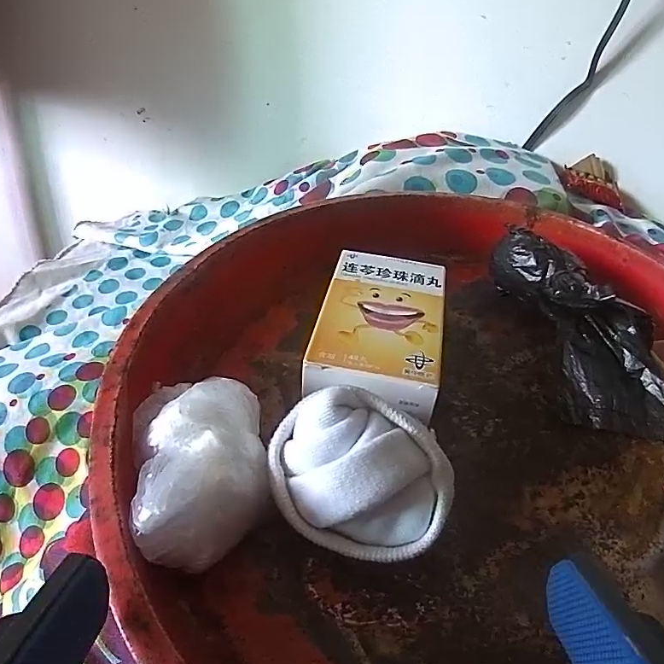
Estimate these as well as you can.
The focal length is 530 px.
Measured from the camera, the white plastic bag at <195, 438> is 151 millimeters away.
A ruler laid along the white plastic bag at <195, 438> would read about 57 millimeters.
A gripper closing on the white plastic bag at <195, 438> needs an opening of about 38 millimeters.
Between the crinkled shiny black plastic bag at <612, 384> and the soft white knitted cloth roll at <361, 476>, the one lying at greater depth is the crinkled shiny black plastic bag.
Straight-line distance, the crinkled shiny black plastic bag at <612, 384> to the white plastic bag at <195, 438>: 176 millimeters.
